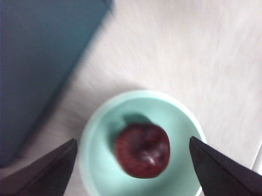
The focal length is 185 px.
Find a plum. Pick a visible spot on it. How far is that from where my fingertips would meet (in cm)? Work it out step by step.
Where the fingertips would meet: pixel (135, 142), depth ≈ 12.3 cm
Plum: pixel (142, 151), depth ≈ 17.8 cm
Ahead = object depth - fingertip depth = 17.8 - 12.3 = 5.5 cm
Right of the fingertips ≈ 0.7 cm
Down from the fingertips ≈ 2.1 cm
Straight-line distance = sqrt(ahead^2 + right^2 + down^2) = sqrt(5.5^2 + 0.7^2 + 2.1^2) = 5.9 cm
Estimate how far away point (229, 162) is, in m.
0.087
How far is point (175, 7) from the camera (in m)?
0.275
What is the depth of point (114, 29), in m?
0.264
